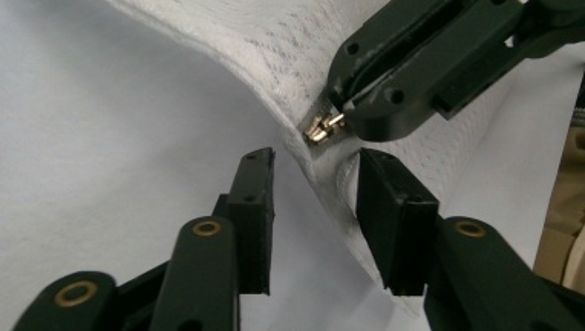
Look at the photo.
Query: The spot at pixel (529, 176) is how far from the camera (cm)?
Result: Maybe 19.9 cm.
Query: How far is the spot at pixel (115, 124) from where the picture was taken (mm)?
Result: Close to 113 mm.
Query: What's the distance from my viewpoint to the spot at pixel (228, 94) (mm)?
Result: Somewhere near 133 mm.
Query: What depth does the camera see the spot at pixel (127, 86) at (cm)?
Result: Roughly 11.8 cm from the viewpoint.
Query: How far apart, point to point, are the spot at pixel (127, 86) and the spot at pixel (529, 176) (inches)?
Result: roughly 8.6 in
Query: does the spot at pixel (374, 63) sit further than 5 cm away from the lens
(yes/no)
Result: yes
